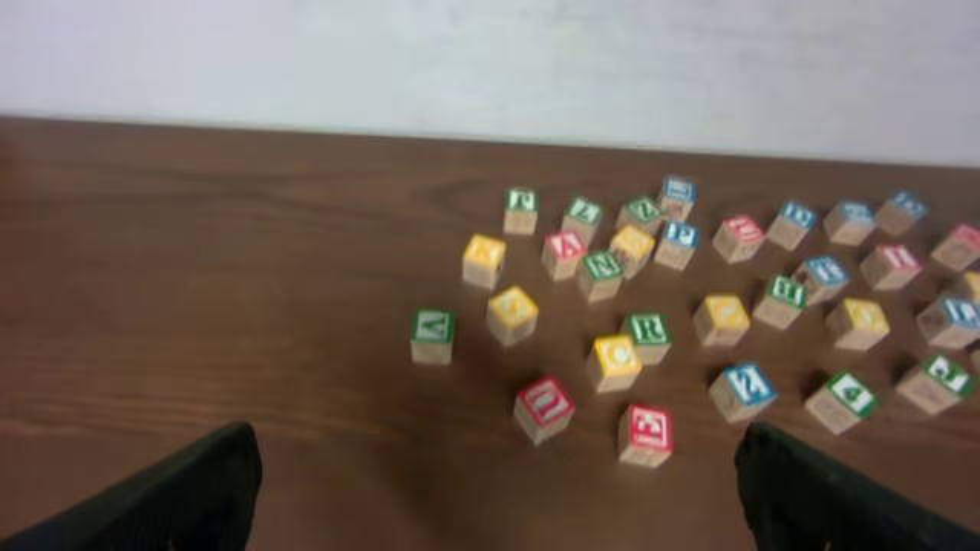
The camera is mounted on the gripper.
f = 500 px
To grasp the pale wooden cube at 645,438, the jaws have to slide right.
The fingertips would come level with the pale wooden cube at 645,438 after a forward move of 7.1 inches.
Along where the gripper points, the separation between its tips and the block at 842,404 is 8.3 inches.
The side of the gripper that the block at 842,404 is on is the right.
